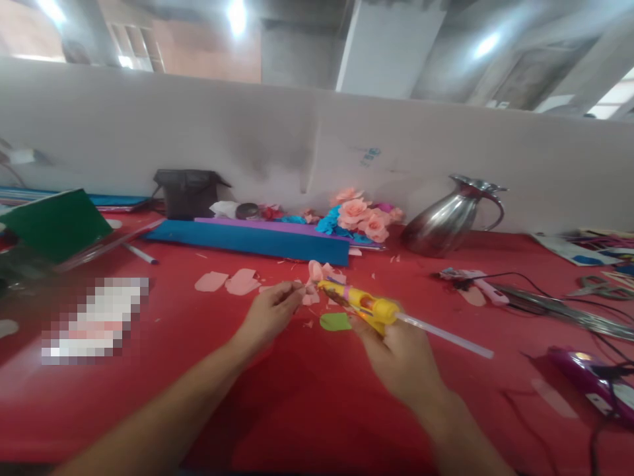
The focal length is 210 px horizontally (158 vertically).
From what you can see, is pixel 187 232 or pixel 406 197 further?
pixel 406 197

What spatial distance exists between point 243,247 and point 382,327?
364mm

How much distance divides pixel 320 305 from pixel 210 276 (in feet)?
0.754

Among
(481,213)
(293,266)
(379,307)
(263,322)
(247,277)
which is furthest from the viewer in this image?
(481,213)

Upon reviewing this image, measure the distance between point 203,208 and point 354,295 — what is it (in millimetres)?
517

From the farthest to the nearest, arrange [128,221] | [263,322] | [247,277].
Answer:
[128,221], [247,277], [263,322]

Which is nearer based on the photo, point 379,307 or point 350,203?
point 379,307

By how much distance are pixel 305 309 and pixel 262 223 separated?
0.328 metres

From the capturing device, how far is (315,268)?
1.044 ft

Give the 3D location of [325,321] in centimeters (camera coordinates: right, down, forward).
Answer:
(1.3, 18.8, 35.5)

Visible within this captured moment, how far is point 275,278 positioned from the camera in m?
0.427

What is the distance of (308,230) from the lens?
1.866 ft

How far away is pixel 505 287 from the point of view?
522mm

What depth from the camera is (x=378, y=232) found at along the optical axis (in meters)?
0.500

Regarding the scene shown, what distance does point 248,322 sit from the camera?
249 millimetres

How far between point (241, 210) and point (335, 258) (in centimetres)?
33.8

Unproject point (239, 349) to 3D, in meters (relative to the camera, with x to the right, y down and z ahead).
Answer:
(-0.086, 0.162, 0.222)

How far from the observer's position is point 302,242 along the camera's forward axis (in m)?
0.488

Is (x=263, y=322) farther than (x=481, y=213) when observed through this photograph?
No

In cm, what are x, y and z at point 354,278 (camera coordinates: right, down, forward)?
(8.1, 11.9, 46.3)

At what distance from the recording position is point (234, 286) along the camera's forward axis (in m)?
0.391

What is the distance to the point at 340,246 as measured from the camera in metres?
0.500

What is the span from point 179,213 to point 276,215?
0.269 metres
